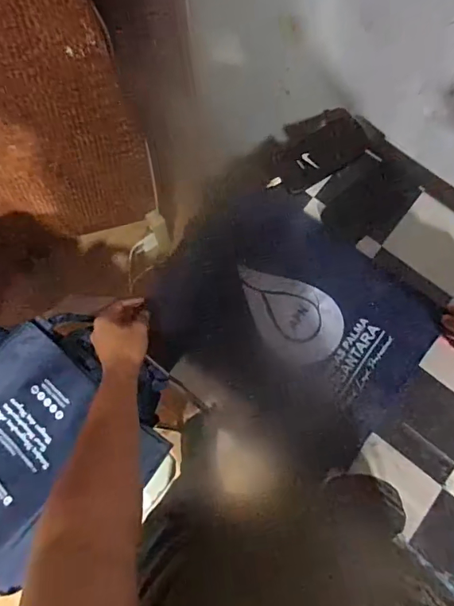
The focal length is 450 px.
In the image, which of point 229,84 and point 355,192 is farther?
point 229,84

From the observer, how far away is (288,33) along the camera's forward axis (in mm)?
841

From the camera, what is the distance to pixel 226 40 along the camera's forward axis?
3.140 ft

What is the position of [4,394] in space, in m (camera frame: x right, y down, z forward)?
(-0.474, 0.194, 0.964)

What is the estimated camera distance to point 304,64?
86.8cm

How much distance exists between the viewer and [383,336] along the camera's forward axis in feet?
2.314

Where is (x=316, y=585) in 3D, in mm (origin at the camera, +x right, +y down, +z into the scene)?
(122, 384, 610)

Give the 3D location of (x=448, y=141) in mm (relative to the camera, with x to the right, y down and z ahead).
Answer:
(369, -268, 747)

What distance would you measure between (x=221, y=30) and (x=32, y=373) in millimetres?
819

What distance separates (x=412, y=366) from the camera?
2.318ft

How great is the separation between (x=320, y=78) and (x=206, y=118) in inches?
15.04

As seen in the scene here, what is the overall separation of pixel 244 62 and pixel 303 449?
800 millimetres

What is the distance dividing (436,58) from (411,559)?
2.390 feet

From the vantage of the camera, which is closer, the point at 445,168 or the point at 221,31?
the point at 445,168

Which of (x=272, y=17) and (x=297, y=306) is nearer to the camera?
(x=297, y=306)

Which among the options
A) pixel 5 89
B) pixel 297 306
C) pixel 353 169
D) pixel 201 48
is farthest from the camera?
pixel 201 48

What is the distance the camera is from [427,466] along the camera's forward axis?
0.673 meters

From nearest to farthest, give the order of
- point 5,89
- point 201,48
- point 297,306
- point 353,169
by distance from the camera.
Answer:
point 297,306 < point 353,169 < point 5,89 < point 201,48

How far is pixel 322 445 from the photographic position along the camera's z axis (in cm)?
66.5

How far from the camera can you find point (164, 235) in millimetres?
1499

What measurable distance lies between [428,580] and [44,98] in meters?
1.088

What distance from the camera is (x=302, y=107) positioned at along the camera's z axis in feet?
3.145

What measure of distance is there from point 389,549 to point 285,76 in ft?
2.865
